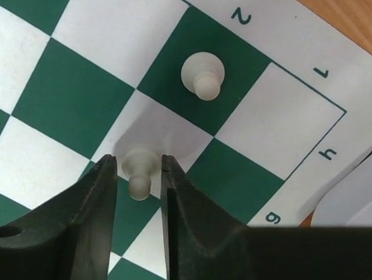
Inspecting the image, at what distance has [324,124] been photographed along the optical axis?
152mm

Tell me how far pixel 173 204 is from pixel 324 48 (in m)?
0.086

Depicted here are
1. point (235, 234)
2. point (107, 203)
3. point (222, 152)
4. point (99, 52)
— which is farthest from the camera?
point (222, 152)

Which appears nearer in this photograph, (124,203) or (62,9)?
(62,9)

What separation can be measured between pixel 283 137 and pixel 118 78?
0.229 ft

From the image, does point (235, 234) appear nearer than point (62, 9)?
Yes

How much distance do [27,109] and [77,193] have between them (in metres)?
0.062

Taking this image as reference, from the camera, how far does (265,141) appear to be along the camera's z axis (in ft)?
0.504

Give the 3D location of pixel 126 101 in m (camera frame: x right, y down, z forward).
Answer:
(-0.023, -0.015, 0.143)

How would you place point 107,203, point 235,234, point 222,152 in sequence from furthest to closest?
point 222,152 > point 107,203 > point 235,234

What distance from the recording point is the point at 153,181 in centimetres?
15.8

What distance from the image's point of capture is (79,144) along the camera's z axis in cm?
15.0

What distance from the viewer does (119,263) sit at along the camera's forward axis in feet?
0.582

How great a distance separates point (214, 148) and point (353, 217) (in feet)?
0.191

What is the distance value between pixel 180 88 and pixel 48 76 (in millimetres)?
51

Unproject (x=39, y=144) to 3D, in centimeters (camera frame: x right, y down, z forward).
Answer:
(-6.1, 0.2, 14.9)

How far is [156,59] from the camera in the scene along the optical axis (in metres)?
0.136

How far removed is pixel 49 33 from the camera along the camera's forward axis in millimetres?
130

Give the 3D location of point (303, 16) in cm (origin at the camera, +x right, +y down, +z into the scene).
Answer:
(4.1, -4.4, 13.3)

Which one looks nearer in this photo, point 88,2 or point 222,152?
point 88,2

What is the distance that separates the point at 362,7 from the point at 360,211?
0.075 meters

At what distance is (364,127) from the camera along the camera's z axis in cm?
15.3

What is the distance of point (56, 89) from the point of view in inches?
5.47
